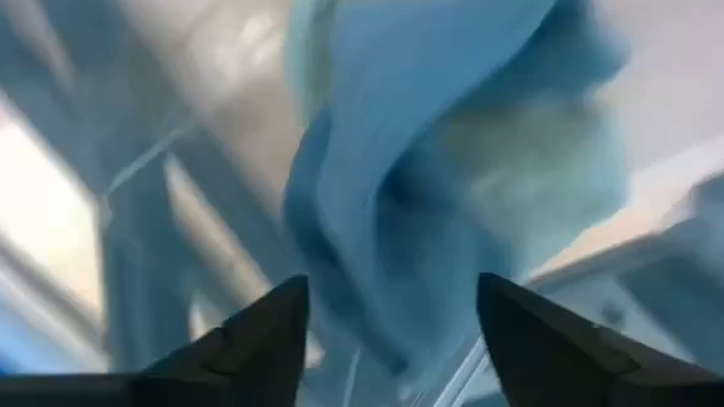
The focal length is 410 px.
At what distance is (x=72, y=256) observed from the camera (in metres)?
0.29

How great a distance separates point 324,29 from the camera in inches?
8.20

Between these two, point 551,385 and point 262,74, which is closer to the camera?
point 551,385

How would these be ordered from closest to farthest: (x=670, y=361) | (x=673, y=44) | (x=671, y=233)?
1. (x=670, y=361)
2. (x=673, y=44)
3. (x=671, y=233)

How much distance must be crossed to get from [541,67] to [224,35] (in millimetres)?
164

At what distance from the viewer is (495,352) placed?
3.68 inches

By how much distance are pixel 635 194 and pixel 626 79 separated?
6.6 cm

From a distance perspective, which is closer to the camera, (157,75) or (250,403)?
(250,403)

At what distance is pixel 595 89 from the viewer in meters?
0.21

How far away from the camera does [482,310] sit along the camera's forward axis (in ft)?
0.34

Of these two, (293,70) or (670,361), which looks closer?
(670,361)

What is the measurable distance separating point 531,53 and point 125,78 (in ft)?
0.71

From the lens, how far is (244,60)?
0.729 ft

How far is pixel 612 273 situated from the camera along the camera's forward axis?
0.840ft

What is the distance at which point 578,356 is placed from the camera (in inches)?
2.53

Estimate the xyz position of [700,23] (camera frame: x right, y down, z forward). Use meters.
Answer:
(0.159, -0.084, 0.196)

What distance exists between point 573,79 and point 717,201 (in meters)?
0.11

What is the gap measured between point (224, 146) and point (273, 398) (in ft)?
0.63

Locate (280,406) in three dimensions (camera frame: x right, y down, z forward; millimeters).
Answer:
(-16, 40, 78)

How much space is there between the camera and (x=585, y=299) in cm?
26.3

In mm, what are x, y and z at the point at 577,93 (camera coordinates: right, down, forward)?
(110, -56, 211)

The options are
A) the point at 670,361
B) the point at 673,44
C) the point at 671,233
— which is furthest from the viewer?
the point at 671,233

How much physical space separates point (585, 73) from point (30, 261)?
1.252ft
